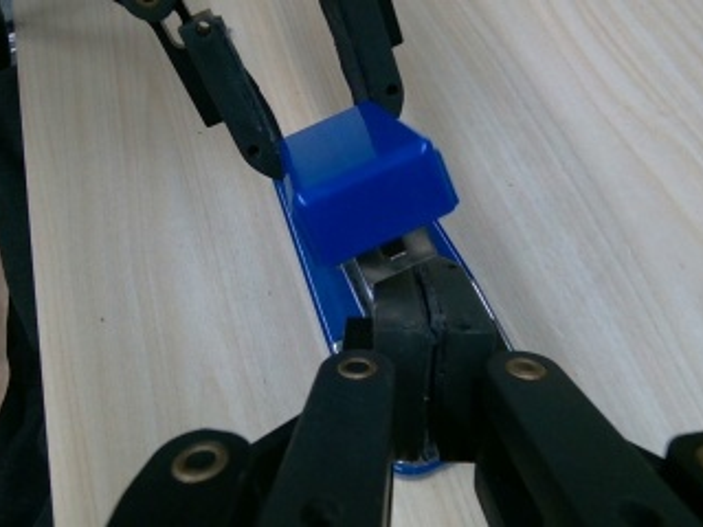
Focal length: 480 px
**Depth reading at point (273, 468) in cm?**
6.4 centimeters.

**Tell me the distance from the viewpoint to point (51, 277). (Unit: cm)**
20.7 centimeters.

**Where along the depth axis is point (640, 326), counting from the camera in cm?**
16.0 centimeters.

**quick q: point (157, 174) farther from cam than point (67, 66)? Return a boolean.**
False

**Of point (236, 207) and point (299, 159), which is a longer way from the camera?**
Point (236, 207).

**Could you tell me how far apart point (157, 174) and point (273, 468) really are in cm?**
18.4 centimeters.

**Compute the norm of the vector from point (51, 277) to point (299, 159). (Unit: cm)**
17.0 centimeters.

